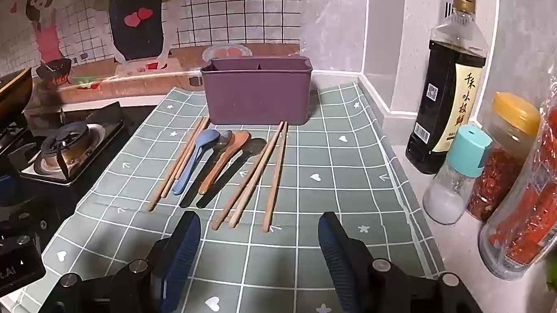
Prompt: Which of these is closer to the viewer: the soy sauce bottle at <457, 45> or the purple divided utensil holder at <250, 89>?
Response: the soy sauce bottle

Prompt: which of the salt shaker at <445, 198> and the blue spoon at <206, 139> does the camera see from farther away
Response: the blue spoon

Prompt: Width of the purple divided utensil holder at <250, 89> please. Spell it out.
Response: eighteen centimetres

